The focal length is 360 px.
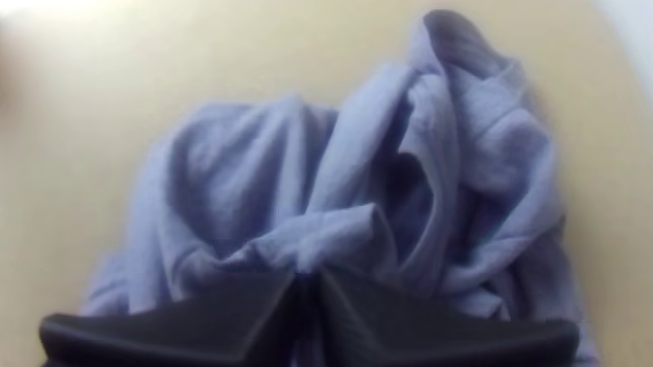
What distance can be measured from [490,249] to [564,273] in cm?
7.1

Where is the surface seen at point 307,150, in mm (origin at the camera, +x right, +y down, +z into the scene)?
(-7, -12, 134)

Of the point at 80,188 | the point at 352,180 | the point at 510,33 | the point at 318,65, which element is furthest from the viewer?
the point at 510,33

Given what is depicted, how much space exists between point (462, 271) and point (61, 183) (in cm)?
22.2

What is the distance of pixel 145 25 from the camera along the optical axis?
0.21 metres

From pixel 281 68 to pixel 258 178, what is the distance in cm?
11.0

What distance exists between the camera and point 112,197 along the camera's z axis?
0.581ft

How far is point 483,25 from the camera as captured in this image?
0.25 metres

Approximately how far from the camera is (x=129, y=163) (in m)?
0.18

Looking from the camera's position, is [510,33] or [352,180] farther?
[510,33]

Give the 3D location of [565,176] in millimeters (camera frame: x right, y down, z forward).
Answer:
(175, -5, 221)

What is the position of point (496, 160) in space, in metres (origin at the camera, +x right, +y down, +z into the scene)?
(0.079, -0.010, 0.153)

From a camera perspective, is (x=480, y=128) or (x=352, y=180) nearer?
(x=352, y=180)

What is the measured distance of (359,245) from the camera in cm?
10.5

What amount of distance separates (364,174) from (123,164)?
0.14 meters

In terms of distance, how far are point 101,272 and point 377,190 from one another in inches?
5.93

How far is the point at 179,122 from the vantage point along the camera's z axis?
0.637 ft

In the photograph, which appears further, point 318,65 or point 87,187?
point 318,65

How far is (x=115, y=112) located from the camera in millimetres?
191

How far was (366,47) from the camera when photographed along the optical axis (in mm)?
225

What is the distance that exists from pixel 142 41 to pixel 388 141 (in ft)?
0.60

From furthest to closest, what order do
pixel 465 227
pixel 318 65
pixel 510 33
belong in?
pixel 510 33
pixel 318 65
pixel 465 227

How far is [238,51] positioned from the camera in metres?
0.21
